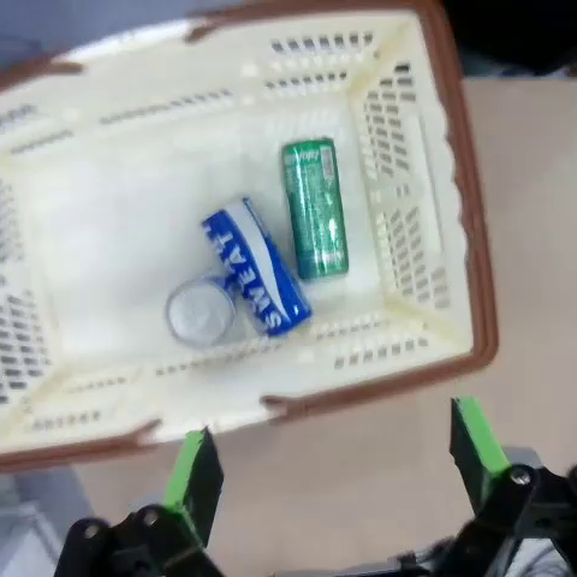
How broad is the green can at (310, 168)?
It's about 4.9 cm across.
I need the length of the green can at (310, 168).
Probably 13.0 cm.
